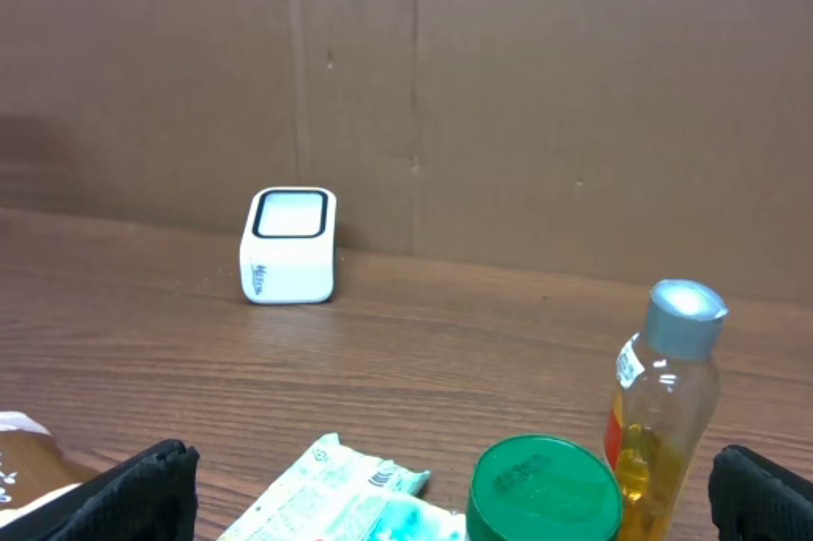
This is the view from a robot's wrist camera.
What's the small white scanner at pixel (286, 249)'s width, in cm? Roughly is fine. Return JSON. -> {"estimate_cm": 9}
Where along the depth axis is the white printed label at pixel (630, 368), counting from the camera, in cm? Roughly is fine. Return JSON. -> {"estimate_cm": 23}
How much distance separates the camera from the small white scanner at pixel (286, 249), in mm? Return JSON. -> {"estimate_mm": 500}
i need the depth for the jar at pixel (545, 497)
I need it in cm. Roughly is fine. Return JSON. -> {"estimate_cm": 21}
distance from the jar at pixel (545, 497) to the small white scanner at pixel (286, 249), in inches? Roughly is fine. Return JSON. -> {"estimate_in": 15}
